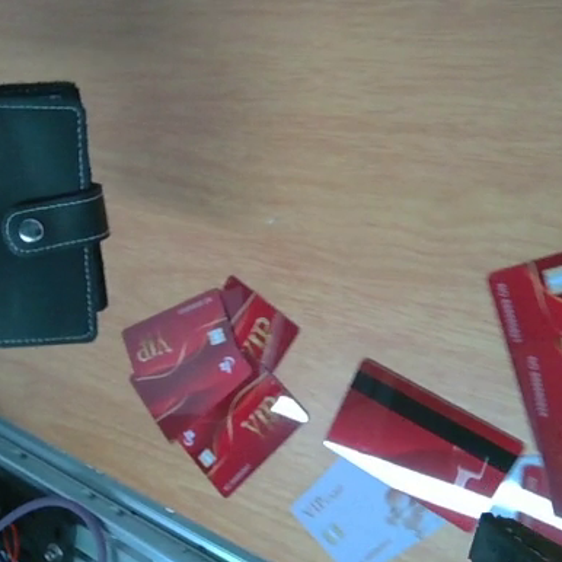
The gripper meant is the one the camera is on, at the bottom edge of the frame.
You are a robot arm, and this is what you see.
nearest to tool tip (the metal snap stud @ (31, 229) vs the red VIP credit card @ (264, 334)):
metal snap stud
